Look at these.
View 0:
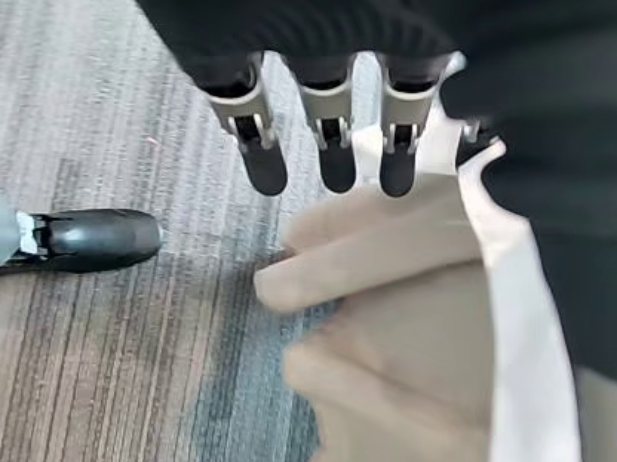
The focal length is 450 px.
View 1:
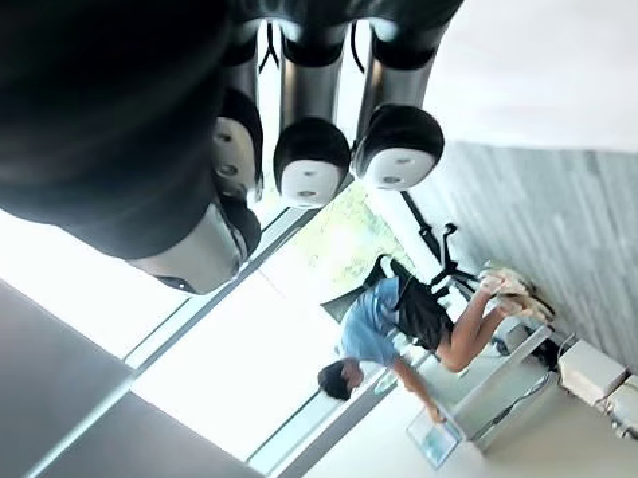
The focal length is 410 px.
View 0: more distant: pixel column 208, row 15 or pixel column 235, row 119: pixel column 235, row 119
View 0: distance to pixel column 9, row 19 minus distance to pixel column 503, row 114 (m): 0.49
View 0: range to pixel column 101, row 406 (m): 0.54
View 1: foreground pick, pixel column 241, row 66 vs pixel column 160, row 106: pixel column 160, row 106
